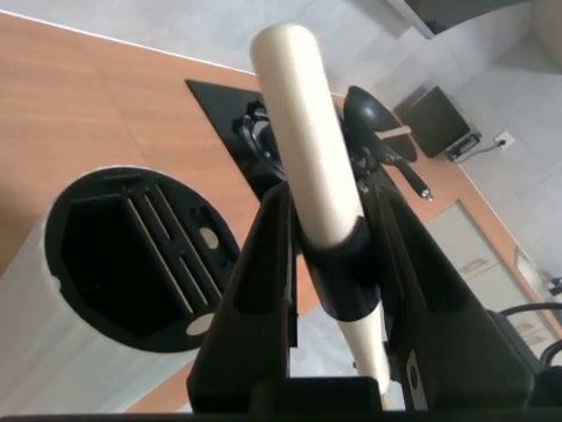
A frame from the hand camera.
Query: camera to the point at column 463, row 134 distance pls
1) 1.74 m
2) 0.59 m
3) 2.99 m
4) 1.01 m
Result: 1) 1.74 m
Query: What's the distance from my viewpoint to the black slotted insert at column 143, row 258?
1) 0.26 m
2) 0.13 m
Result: 1) 0.26 m
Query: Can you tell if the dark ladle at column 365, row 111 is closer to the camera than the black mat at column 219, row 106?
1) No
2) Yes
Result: 1) No
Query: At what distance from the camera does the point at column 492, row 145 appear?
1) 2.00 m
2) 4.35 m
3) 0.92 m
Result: 1) 2.00 m
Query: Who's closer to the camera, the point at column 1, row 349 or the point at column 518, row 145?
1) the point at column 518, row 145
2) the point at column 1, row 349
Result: 2) the point at column 1, row 349
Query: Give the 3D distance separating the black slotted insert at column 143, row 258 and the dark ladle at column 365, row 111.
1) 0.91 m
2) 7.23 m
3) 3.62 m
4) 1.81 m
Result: 1) 0.91 m
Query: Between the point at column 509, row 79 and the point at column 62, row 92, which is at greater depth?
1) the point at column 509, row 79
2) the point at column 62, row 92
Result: 1) the point at column 509, row 79
